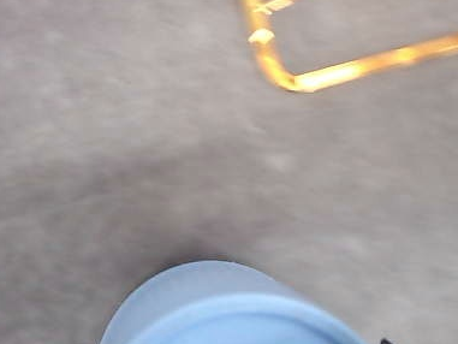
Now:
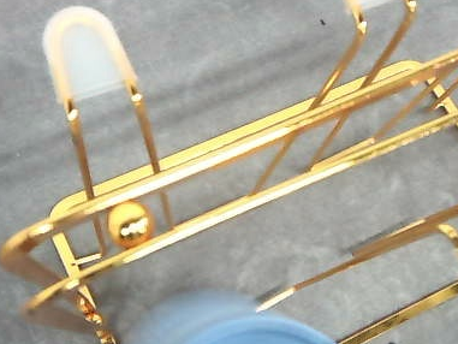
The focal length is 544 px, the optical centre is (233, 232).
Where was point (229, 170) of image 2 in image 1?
out of view
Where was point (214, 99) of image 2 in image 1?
out of view
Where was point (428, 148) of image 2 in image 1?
out of view
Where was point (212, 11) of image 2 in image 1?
out of view
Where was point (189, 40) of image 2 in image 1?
out of view
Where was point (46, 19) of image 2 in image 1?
out of view
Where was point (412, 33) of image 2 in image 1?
out of view
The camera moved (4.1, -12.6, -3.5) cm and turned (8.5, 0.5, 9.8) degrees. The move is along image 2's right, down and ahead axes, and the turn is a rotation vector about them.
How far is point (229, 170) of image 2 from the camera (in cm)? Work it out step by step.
Match in image 1: out of view, so can't triangulate
Estimated depth ≈ 29.3 cm
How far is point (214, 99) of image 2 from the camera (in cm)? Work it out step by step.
Match in image 1: out of view, so can't triangulate
Estimated depth ≈ 30.4 cm
